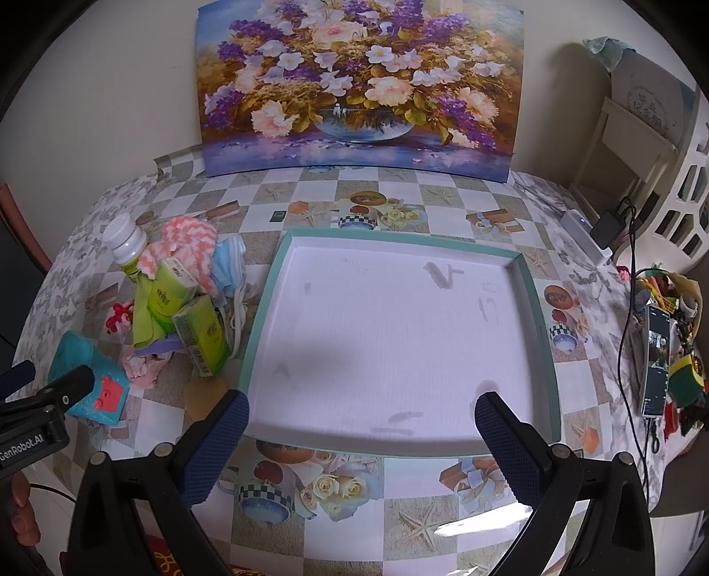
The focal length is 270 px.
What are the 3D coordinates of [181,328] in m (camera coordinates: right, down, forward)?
(-0.152, 0.015, 0.197)

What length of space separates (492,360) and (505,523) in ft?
0.566

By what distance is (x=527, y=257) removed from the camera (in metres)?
0.338

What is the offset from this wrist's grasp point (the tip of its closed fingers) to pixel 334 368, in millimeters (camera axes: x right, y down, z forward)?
(-24, 17, 123)

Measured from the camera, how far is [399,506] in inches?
7.40

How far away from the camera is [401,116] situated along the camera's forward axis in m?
0.373

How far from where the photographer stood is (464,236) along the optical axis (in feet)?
1.155

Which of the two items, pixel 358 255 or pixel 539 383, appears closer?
pixel 539 383

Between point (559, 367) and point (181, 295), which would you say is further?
point (559, 367)

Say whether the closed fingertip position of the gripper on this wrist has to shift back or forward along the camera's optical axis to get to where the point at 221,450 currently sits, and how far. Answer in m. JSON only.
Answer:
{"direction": "back", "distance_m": 0.053}

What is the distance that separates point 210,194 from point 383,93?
0.352 m

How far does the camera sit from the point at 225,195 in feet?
1.326

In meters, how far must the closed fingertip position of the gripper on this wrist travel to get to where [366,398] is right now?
0.116

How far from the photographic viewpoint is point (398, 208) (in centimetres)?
37.6

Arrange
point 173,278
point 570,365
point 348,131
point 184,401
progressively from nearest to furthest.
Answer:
point 173,278 → point 184,401 → point 570,365 → point 348,131

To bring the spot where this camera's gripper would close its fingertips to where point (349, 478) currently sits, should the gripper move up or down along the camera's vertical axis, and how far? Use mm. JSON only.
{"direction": "down", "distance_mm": 106}

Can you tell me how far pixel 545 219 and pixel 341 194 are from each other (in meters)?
0.365

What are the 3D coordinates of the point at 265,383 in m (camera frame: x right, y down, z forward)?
(-0.089, 0.068, 0.242)

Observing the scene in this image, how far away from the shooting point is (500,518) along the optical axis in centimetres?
17.3

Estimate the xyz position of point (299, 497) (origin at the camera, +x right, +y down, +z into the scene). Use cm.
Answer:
(-5.1, 15.9, 19.1)

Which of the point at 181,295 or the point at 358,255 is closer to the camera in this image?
the point at 181,295

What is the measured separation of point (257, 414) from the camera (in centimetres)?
22.7

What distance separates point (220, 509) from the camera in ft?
0.577

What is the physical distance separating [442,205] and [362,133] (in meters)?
0.190

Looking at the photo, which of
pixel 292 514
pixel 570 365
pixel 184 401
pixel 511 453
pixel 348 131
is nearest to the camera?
pixel 511 453

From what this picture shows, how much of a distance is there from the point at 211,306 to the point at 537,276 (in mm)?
402

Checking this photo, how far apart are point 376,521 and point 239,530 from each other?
0.124 meters
